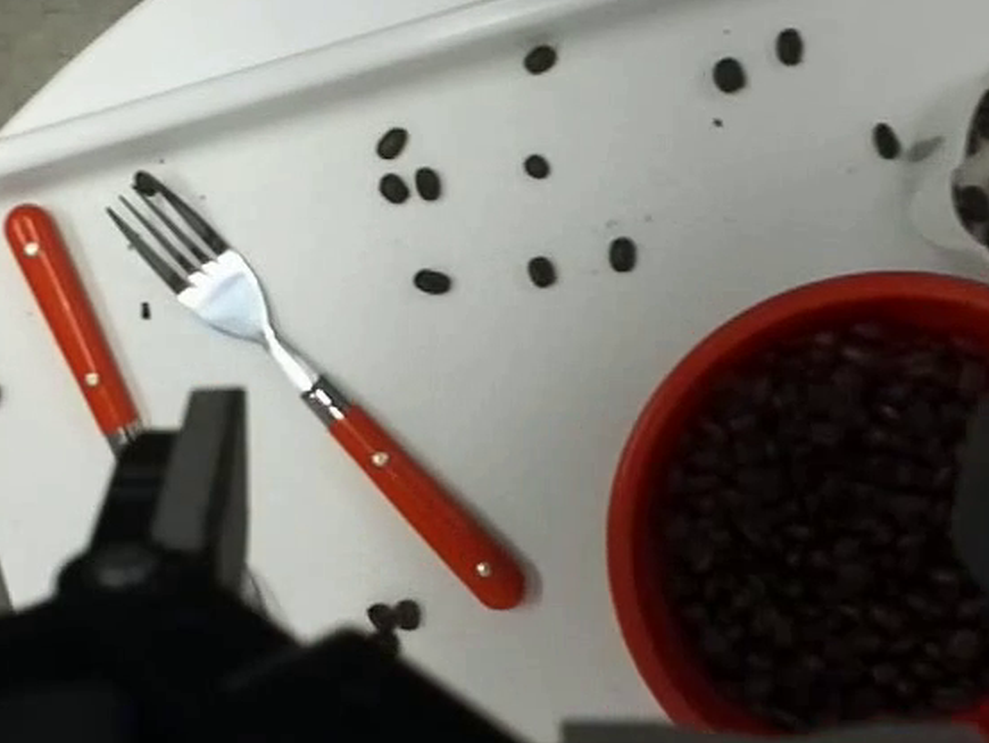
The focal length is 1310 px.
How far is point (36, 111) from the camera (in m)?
0.472
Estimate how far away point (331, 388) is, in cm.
45.7
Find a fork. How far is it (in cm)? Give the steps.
Position in the image: (188, 252)
Edges: (125, 194), (523, 592)
Apparent size = sqrt((523 - 125)^2 + (592 - 194)^2) = 563 px
Physical size ≈ 19.6 cm
Distance = focal length * physical size / apparent size = 1310 * 19.6 / 563 = 45.6 cm
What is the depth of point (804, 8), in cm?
43.1
